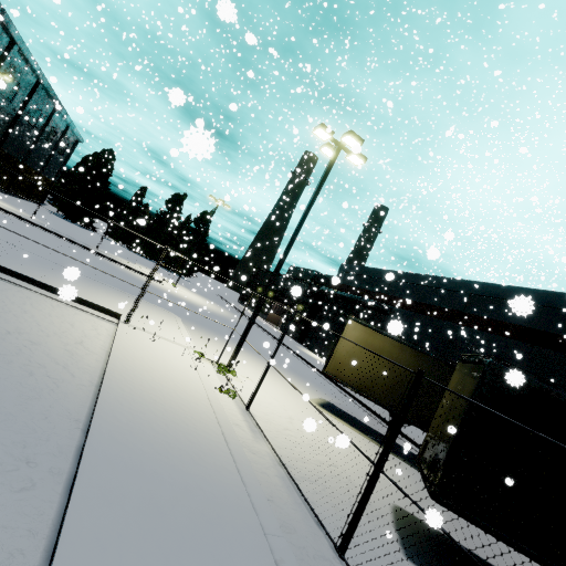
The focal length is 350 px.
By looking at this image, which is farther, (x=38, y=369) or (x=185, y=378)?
(x=185, y=378)

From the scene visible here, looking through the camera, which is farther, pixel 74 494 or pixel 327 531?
pixel 327 531

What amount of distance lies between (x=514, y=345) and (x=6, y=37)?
5314cm

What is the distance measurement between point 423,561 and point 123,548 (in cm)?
603

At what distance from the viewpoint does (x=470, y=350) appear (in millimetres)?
24012

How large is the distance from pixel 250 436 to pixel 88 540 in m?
5.08

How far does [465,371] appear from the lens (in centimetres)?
790

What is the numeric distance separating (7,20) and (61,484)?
45613 millimetres

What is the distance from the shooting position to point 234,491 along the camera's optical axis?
5554 mm

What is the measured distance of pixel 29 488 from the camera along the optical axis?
3.98 meters

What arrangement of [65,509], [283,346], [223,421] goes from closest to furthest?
[65,509], [223,421], [283,346]

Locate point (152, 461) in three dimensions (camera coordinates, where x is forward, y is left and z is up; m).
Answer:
(5.24, 1.90, -2.59)

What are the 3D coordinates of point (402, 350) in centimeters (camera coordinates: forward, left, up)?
(1435, -488, -275)

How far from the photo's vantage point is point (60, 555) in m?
3.24

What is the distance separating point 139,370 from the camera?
28.0 ft

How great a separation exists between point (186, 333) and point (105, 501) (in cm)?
1142

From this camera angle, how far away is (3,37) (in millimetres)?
35441

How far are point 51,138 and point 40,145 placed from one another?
4119 millimetres

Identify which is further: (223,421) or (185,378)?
(185,378)

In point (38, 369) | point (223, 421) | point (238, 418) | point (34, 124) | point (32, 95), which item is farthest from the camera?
point (34, 124)

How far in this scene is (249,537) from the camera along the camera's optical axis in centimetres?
467

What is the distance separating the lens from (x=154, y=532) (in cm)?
400

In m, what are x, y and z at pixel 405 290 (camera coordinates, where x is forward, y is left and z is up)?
(32.10, -11.16, -0.64)
